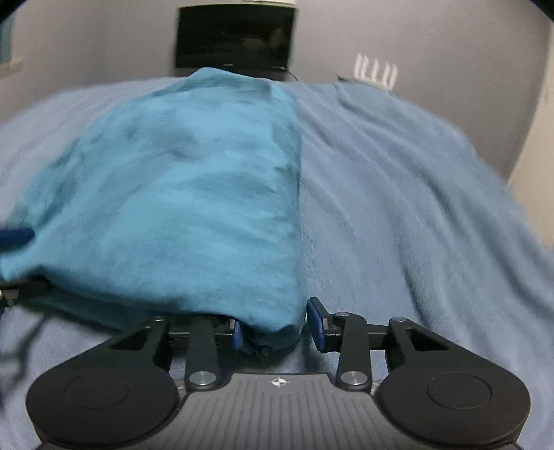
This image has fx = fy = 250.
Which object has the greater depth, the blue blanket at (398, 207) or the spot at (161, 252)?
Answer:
the blue blanket at (398, 207)
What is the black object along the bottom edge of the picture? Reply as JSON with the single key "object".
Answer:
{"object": "gripper"}
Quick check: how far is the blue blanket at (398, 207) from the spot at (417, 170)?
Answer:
approximately 12.0 cm
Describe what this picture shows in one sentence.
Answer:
A black gripper is at a piece of blue cloth that is bunched and folded over on a grey-blue fabric surface.
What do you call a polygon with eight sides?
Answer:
An octagon
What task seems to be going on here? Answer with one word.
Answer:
Folding
